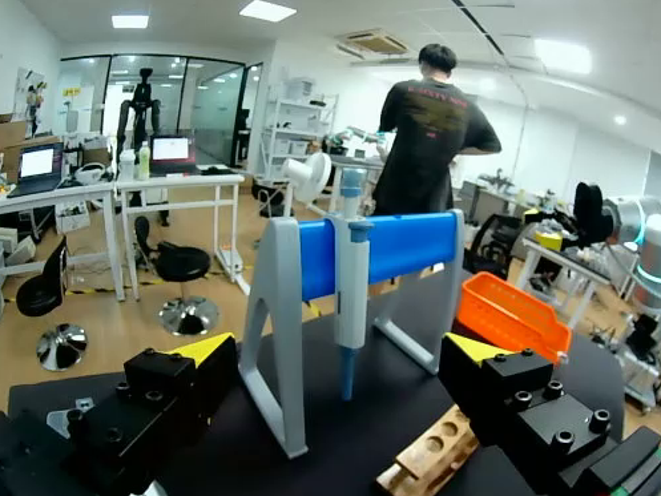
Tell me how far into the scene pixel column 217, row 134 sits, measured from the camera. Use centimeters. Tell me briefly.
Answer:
Pixel column 217, row 134 appears at a camera distance of 515 cm.
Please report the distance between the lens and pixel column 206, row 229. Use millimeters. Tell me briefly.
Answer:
Pixel column 206, row 229 appears at a camera distance of 2682 mm.
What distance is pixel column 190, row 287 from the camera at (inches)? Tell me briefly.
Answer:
Pixel column 190, row 287 has a depth from the camera of 70 in.
